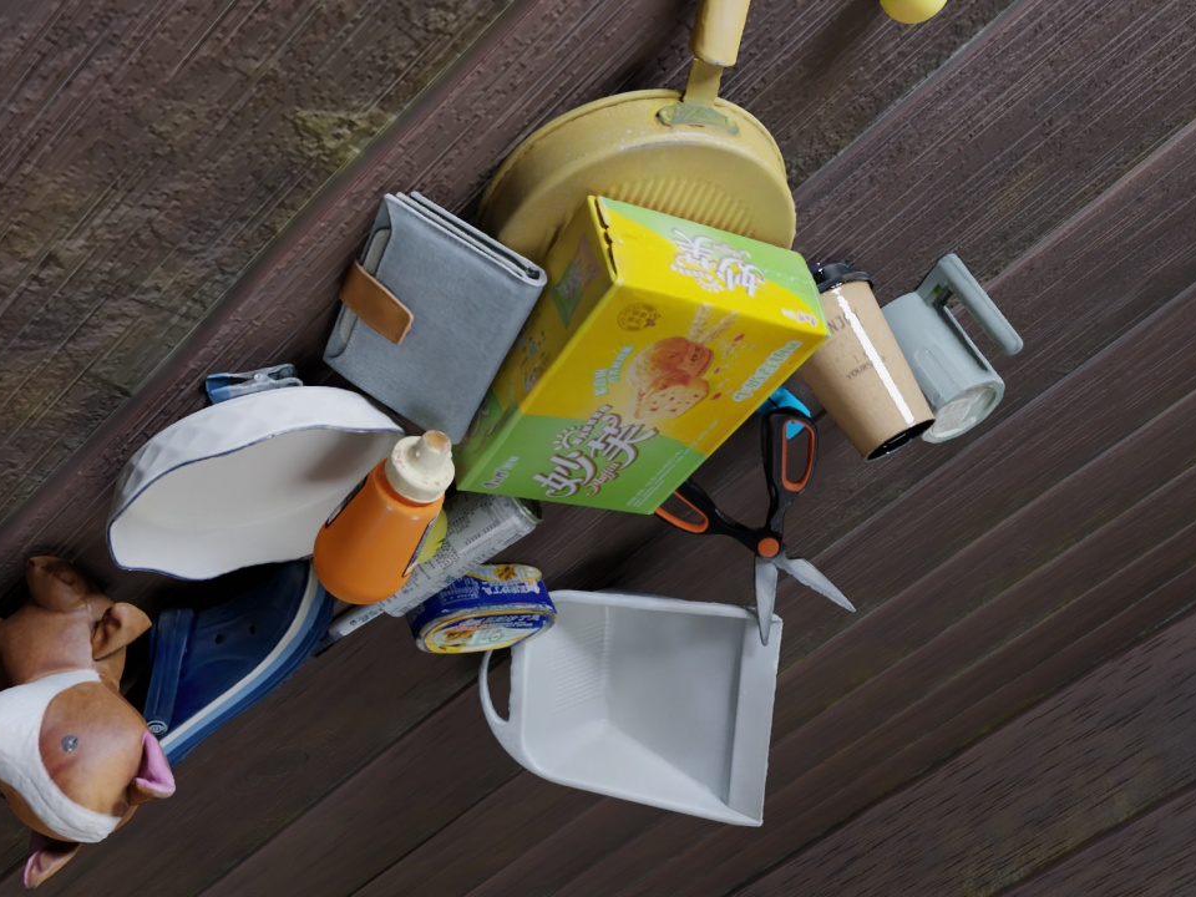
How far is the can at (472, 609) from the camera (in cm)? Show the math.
Edges: (413, 638), (546, 585)
Real size ≈ 12.9 cm
Apparent size = √((546 - 413)² + (638 - 585)²) = 143 px
Focal length ≈ 1140 px
Distance = focal length · real size / apparent size = 1140 · 12.9 / 143 = 102.8 cm
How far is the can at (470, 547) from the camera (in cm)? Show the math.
Edges: (380, 607), (536, 503)
Real size ≈ 15.0 cm
Apparent size = √((536 - 380)² + (607 - 503)²) = 187 px
Distance = focal length · real size / apparent size = 1140 · 15.0 / 187 = 91.4 cm
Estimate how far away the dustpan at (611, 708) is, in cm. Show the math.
Edges: (480, 704), (774, 704)
Real size ≈ 28.2 cm
Apparent size = 774 - 480 = 294 px
Distance = focal length · real size / apparent size = 1140 · 28.2 / 294 = 109.3 cm
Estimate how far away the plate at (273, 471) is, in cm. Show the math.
Edges: (112, 502), (401, 438)
Real size ≈ 19.3 cm
Apparent size = √((401 - 112)² + (502 - 438)²) = 296 px
Distance = focal length · real size / apparent size = 1140 · 19.3 / 296 = 74.3 cm
